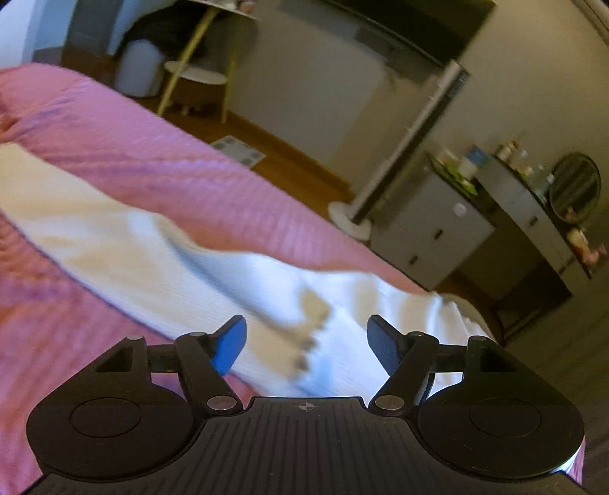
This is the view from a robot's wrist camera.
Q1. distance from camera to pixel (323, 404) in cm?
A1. 6.1 cm

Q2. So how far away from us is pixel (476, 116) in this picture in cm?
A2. 112.8 cm

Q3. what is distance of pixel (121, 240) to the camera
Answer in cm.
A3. 19.6 cm

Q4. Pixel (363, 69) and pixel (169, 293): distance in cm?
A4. 151.8 cm

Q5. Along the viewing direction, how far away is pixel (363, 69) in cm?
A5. 126.0 cm

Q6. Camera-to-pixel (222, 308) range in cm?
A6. 20.3 cm

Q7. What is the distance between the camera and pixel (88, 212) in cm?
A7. 19.1 cm

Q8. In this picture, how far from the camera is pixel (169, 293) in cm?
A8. 19.0 cm

